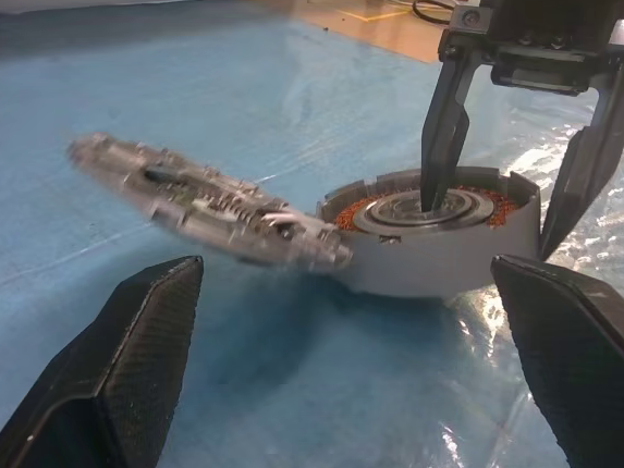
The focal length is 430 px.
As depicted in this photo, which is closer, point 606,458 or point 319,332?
point 606,458

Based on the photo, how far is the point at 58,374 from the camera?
0.197 ft

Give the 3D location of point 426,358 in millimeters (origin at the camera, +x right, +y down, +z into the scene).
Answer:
(50, 54, 190)

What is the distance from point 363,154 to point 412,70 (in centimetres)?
25.2

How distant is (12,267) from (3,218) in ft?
0.146

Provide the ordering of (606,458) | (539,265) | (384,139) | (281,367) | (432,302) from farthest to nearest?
(384,139) → (432,302) → (281,367) → (539,265) → (606,458)

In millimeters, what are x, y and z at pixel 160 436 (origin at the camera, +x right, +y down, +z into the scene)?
(-27, 36, 76)

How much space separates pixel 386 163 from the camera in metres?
0.334

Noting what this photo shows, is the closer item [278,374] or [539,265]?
[539,265]

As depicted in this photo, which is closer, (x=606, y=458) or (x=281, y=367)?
(x=606, y=458)

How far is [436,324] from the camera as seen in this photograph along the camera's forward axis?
20.6cm

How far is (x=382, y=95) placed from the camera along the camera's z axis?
455mm

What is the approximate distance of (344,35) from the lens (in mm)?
623

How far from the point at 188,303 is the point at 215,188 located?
86 millimetres

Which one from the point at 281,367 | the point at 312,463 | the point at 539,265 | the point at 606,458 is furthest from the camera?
the point at 281,367

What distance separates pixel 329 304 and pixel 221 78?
0.314m

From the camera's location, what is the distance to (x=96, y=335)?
66mm

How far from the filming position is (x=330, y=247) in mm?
167

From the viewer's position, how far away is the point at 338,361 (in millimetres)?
184

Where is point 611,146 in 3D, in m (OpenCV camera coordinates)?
(0.112, -0.033, 0.163)

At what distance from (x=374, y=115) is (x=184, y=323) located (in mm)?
353

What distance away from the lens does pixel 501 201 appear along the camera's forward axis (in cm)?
19.1
